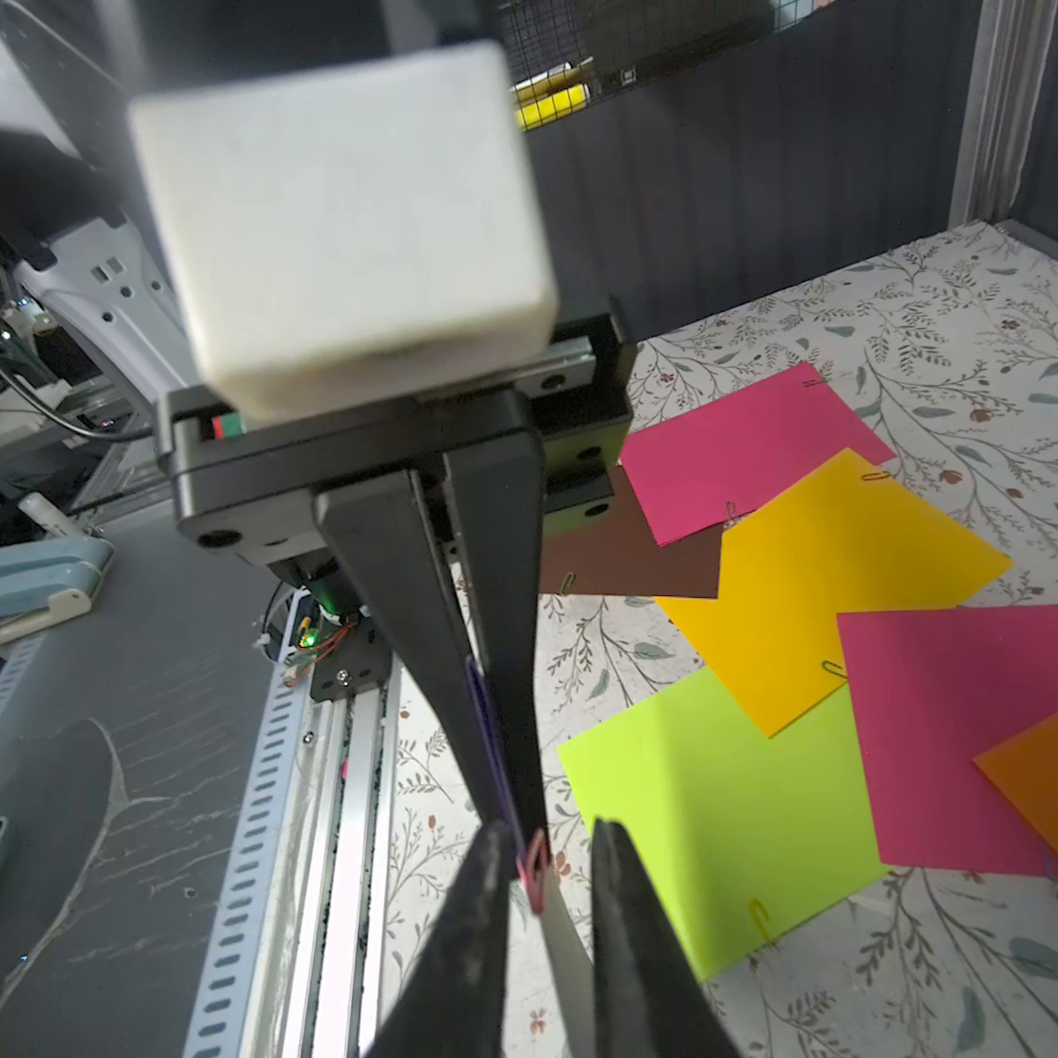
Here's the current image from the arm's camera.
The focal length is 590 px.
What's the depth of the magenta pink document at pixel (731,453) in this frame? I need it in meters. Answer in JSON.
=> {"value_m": 0.55}
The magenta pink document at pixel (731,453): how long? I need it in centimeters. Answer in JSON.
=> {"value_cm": 21}
